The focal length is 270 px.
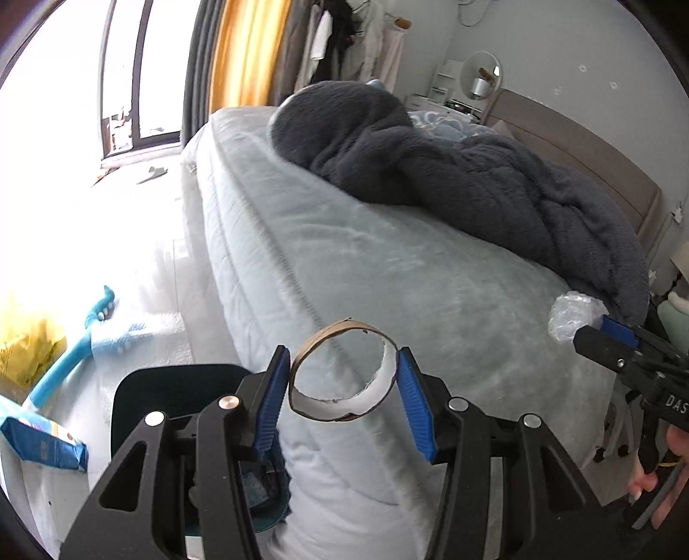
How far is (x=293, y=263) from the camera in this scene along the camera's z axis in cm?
24.6

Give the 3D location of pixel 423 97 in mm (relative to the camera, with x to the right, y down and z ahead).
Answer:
(780, -1811, 1989)

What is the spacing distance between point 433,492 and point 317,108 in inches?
17.57

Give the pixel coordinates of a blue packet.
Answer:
(43, 444)

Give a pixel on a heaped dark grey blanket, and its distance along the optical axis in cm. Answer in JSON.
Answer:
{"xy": [452, 172], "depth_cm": 34.4}

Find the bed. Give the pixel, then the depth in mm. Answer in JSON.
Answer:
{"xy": [388, 267], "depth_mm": 250}

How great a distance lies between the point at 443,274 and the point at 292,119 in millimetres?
309

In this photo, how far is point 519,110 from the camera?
137.5 centimetres

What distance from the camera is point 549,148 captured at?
4.082 feet

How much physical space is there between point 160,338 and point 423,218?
68.2 cm

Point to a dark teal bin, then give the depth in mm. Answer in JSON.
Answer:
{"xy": [172, 396], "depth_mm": 272}

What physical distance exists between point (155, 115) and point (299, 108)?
2035 mm

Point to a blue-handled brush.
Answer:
(73, 353)

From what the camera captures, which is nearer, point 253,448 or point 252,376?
point 253,448

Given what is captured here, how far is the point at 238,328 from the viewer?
12.87 inches

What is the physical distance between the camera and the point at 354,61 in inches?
56.74

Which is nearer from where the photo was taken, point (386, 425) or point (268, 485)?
point (386, 425)

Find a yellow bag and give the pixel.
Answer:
(26,345)

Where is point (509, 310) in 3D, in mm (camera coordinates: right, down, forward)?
(181, 27, 247)

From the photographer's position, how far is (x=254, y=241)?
0.283 m

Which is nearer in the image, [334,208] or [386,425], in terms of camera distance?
[386,425]

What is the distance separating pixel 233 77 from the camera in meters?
1.228

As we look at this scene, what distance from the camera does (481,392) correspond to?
16.4 cm
